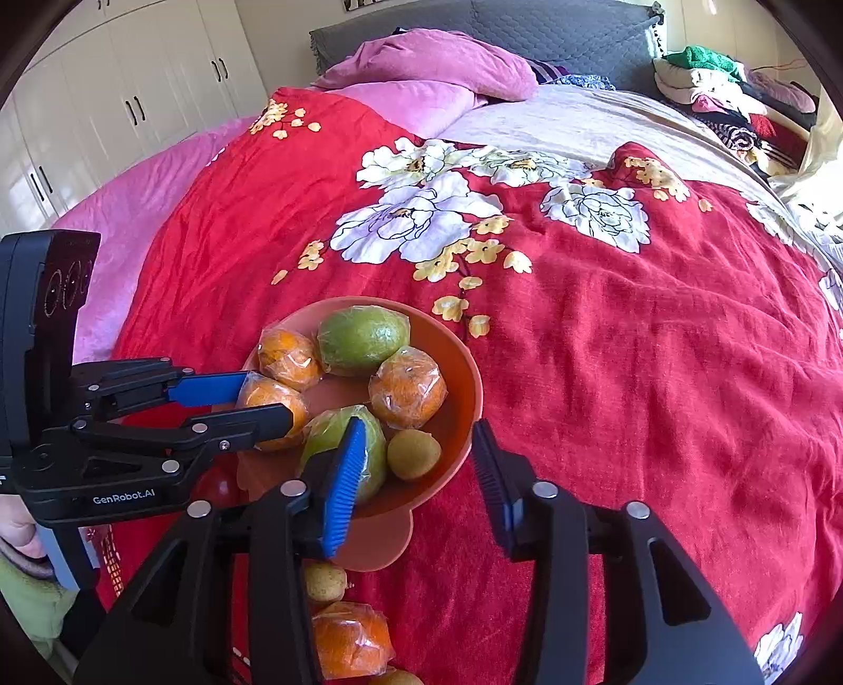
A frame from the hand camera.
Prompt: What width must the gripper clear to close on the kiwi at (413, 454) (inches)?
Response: My estimate is 1.0 inches.

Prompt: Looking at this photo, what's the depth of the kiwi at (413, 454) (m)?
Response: Close to 0.139 metres.

